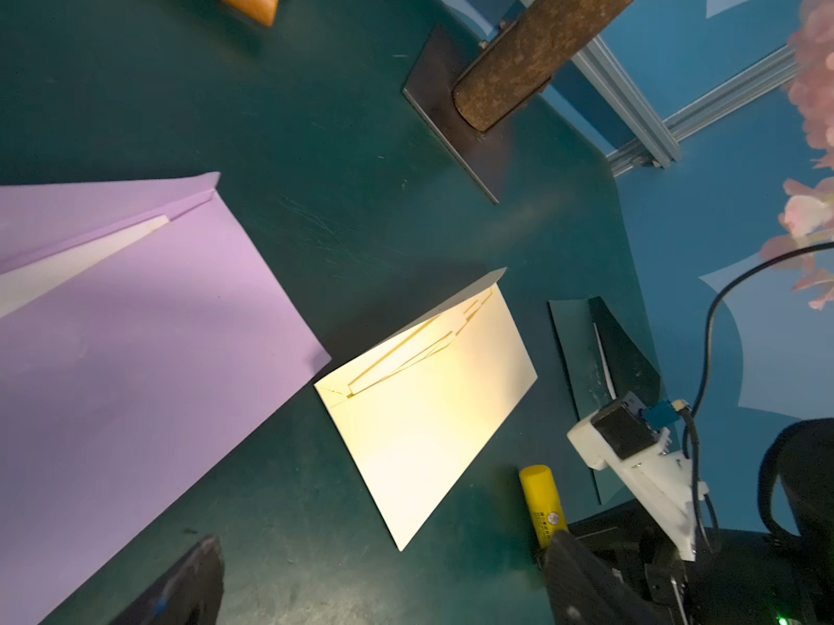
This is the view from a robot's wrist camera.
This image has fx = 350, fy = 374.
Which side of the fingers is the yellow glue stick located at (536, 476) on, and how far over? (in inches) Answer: 4.8 in right
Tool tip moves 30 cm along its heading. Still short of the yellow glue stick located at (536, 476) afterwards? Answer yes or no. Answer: no
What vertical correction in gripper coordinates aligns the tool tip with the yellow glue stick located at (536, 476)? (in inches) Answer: 5.3 in down
